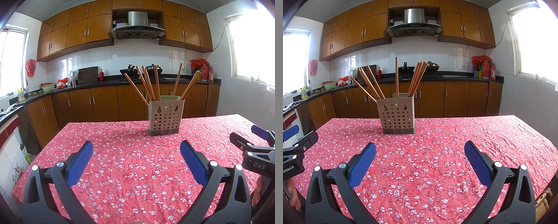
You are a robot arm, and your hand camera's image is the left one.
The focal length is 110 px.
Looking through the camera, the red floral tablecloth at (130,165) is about 0.3 m away.
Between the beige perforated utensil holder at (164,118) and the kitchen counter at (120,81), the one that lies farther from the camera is the kitchen counter.
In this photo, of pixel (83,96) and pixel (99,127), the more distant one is pixel (83,96).
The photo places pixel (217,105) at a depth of 1.7 m.
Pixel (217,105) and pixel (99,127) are 2.2 m apart.
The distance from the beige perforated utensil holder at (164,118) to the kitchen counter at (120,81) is 1.3 m.
